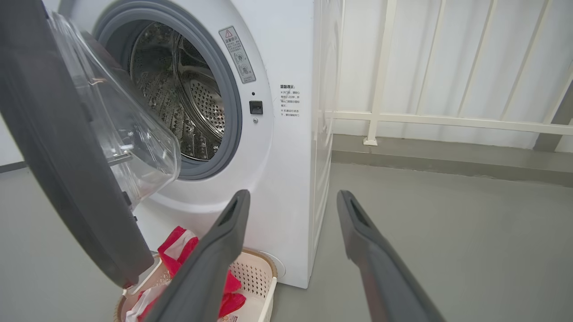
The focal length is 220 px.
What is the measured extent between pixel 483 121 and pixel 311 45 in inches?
47.22

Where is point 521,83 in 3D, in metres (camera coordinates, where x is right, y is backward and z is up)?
(1.048, -0.909, 0.419)

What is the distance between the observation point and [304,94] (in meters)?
0.324

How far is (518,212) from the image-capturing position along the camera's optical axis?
2.630 ft

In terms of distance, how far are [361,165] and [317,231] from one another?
70.2 centimetres

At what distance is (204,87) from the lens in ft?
2.556

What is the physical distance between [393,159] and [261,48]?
39.75 inches

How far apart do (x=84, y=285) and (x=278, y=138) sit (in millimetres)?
726

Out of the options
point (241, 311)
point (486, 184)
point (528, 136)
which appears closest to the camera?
point (241, 311)

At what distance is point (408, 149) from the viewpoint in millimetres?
1167

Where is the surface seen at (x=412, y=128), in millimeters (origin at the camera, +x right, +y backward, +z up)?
(741, -1258, 293)

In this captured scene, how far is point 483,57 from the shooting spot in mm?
962

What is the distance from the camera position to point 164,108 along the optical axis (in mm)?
730

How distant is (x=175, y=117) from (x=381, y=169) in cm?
97.2

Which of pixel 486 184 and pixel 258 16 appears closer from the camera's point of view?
pixel 258 16

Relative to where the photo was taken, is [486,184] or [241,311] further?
[486,184]

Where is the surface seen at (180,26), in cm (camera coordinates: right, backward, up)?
(-16.3, -33.9, 23.9)

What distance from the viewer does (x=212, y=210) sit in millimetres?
508

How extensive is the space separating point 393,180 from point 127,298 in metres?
1.064

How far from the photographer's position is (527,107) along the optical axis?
98.6 centimetres

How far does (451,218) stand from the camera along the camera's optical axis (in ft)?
2.614

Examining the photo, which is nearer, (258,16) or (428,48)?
(258,16)

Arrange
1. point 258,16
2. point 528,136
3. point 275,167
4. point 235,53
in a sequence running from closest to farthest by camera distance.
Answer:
1. point 258,16
2. point 235,53
3. point 275,167
4. point 528,136
